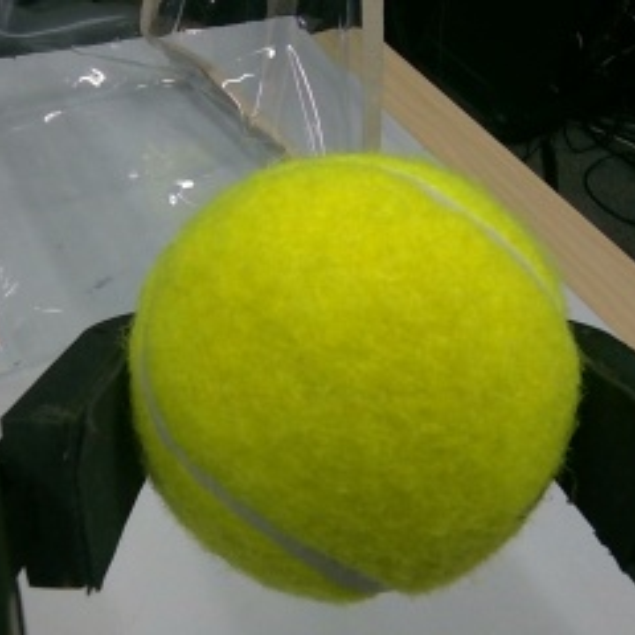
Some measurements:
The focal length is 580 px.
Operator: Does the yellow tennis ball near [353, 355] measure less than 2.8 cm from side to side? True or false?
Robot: False.
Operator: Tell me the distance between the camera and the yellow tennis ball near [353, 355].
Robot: About 6 cm.
